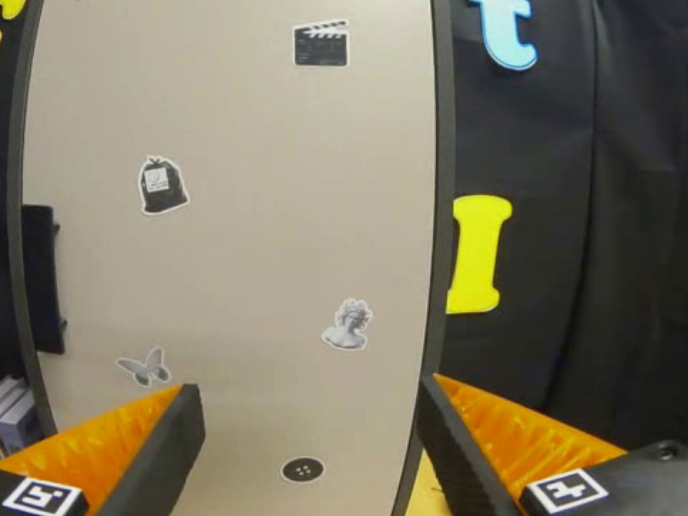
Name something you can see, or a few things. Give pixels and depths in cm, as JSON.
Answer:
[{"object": "dark vertical handle", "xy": [40, 278], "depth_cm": 31.0}, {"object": "cabinet", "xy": [234, 211], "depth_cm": 32.5}]

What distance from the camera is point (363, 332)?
354 millimetres

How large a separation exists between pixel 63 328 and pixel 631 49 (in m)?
1.169

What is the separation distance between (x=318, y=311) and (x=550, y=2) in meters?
1.047

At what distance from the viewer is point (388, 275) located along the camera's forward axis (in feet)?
1.137

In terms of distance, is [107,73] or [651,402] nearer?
[107,73]

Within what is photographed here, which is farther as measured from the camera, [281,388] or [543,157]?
[543,157]

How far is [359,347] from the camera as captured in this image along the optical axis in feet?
1.170

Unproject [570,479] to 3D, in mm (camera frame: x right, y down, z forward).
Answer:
(50, 57, 80)

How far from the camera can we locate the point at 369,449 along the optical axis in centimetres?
38.3

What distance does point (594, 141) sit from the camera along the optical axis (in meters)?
0.949

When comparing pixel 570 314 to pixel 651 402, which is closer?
pixel 651 402

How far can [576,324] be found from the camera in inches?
39.75

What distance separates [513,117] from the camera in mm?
913

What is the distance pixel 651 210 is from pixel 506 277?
367mm

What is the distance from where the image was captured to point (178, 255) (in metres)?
0.328

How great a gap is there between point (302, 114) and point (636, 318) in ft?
2.889

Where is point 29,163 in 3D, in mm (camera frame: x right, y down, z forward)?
(-256, -77, 301)
